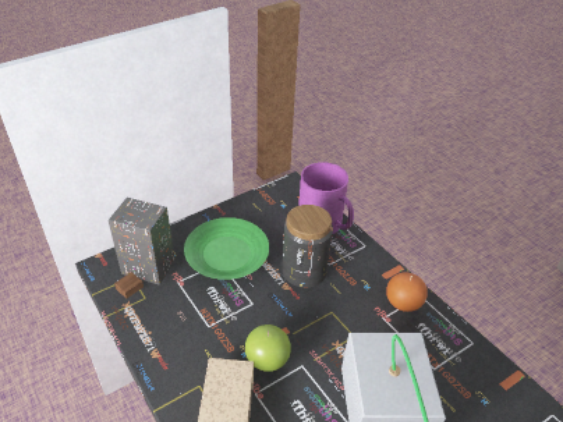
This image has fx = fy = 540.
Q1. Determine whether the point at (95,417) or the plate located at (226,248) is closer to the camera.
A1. the plate located at (226,248)

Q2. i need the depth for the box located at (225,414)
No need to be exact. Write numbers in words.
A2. seven hundred twenty-five millimetres

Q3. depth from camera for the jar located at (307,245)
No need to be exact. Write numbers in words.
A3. eight hundred seventy-one millimetres

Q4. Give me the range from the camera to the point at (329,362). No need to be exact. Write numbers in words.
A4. eight hundred forty-one millimetres

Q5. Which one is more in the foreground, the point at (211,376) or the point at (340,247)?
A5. the point at (211,376)

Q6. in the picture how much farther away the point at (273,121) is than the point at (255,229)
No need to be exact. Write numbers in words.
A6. one thousand four hundred thirty-seven millimetres

